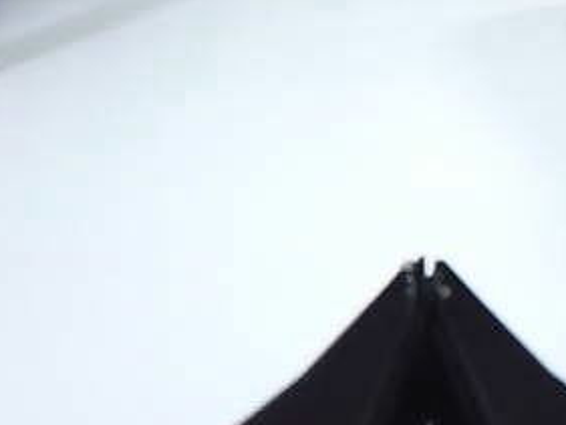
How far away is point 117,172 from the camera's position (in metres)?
0.351

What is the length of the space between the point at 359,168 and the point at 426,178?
26 millimetres

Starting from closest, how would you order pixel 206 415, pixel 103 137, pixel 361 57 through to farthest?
pixel 206 415, pixel 103 137, pixel 361 57

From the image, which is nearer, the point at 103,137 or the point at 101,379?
the point at 101,379

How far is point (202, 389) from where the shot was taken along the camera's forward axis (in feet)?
0.878

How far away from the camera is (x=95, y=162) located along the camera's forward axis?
0.357m

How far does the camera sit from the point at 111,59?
1.372 feet

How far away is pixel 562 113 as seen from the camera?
1.169 feet

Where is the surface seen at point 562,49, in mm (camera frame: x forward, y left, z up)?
(397, -126, 73)

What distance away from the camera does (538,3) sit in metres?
0.432

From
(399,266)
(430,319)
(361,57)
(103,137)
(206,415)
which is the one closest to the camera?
(430,319)

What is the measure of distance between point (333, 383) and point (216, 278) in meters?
0.207

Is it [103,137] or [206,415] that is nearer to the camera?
[206,415]

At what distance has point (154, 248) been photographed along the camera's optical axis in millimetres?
316

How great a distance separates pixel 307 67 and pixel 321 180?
8.3 centimetres

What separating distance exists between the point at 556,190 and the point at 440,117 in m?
0.063

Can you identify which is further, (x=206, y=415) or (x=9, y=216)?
(x=9, y=216)

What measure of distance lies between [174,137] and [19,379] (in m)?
0.120

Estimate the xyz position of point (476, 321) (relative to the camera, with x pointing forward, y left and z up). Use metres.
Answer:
(0.108, -0.023, -0.013)

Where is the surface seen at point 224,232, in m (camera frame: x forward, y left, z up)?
(0.318, 0.019, -0.007)

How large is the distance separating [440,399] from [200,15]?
14.34 inches

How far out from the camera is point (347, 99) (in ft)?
1.240

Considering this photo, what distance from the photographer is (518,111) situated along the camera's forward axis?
360 millimetres
